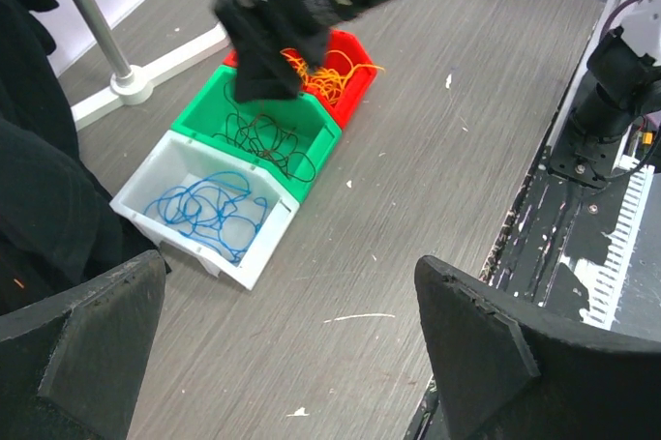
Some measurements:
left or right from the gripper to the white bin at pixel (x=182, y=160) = left
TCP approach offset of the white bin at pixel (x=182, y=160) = 30.9cm
